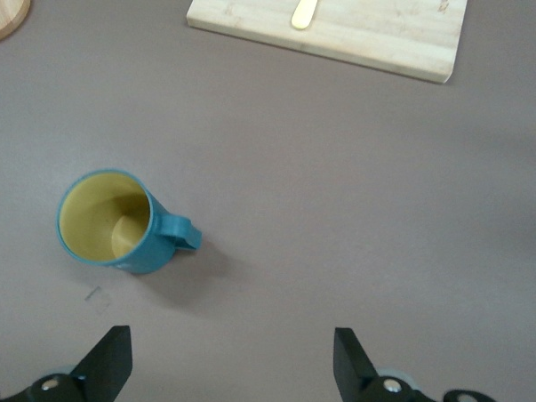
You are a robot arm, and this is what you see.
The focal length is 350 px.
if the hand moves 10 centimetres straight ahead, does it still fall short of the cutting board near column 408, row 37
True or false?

true

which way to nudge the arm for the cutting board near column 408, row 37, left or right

right

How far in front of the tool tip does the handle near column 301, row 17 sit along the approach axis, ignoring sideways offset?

0.279 metres

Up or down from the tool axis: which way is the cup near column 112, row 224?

up

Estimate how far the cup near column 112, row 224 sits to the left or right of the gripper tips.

0.142 metres left

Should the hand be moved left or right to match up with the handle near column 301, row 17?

right

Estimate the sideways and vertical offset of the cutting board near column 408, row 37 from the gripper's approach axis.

0.194 metres right, then 0.254 metres up

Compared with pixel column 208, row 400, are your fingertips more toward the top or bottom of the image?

top

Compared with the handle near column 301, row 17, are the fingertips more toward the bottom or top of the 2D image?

bottom

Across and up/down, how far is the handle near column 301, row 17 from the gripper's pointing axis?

0.068 metres right, then 0.282 metres up

